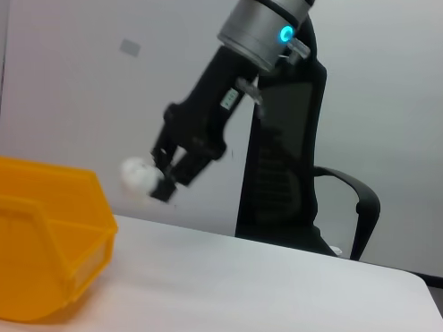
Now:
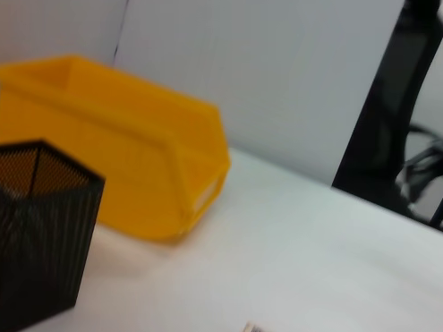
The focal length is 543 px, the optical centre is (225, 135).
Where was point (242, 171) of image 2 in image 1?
[141, 236]
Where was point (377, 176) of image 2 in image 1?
[294, 224]
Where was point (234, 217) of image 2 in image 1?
[131, 282]
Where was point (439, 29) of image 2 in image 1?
[321, 77]
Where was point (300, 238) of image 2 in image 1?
[200, 289]
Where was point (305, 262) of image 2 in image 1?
[206, 311]
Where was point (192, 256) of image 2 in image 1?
[84, 328]
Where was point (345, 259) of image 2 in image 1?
[247, 300]
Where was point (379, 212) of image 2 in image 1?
[280, 250]
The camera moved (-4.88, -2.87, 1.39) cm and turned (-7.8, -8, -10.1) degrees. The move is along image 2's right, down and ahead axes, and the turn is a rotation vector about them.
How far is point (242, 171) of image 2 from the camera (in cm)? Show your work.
Match in image 1: (141, 236)
Lens distortion: small
Corrected for the turn = (141, 236) rotated by (7.8, 8, 10.1) degrees = (208, 151)
Disparity in x = 208 − 242 = -34 px
Pixels from centre = 208 − 225 = -17 px
Depth = (focal length × move right − pixels from centre × move ahead) / disparity = (543 × (-4.88) − (-17) × 1.39) / (-34) = (-2649.84 − (-23.63)) / (-34) = -2626.21 / (-34) = 77.2 cm
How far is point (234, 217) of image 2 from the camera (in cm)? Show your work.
Match in image 1: (131, 282)
Lens distortion: small
Corrected for the turn = (131, 282) rotated by (7.8, 8, 10.1) degrees = (192, 192)
Disparity in x = 192 − 234 = -42 px
Pixels from centre = 192 − 225 = -33 px
Depth = (focal length × move right − pixels from centre × move ahead) / disparity = (543 × (-4.88) − (-33) × 1.39) / (-42) = (-2649.84 − (-45.87)) / (-42) = -2603.97 / (-42) = 62.0 cm
